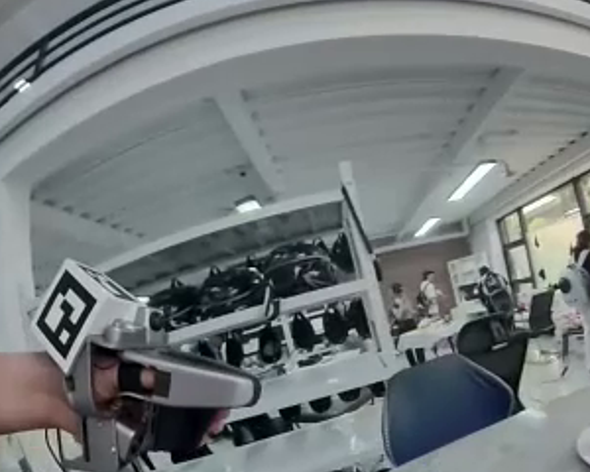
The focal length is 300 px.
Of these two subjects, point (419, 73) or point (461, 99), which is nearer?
point (419, 73)

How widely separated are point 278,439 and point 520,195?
4.845 metres

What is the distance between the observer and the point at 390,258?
15.987ft

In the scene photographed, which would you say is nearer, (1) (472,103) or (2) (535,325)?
(1) (472,103)

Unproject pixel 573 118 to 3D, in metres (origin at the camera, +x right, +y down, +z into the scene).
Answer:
(2.923, -1.663, 2.546)

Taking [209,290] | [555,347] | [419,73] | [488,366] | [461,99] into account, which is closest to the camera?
[488,366]

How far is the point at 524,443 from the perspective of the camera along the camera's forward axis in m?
0.322

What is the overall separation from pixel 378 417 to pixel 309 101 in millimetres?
2317

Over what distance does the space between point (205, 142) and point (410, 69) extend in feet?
5.470

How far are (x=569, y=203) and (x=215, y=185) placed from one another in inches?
187.65

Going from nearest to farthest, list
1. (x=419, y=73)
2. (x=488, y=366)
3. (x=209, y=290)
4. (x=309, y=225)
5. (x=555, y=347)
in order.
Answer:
(x=488, y=366), (x=209, y=290), (x=309, y=225), (x=419, y=73), (x=555, y=347)

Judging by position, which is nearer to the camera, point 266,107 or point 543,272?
point 266,107

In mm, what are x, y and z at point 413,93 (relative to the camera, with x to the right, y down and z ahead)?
(872, -1229, 2392)

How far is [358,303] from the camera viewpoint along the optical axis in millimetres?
1911

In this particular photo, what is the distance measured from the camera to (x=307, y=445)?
149.4 centimetres

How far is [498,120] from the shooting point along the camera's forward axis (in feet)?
8.966

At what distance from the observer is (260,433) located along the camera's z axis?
7.329ft

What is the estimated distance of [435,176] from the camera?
12.513 feet

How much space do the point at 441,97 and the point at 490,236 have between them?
120.89 inches

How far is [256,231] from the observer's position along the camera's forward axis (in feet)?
5.581

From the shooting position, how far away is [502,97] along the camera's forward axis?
6.707 ft

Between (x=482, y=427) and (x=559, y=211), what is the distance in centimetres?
462.4

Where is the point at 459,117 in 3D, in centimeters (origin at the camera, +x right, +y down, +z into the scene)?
(146.5, -126.3, 269.2)
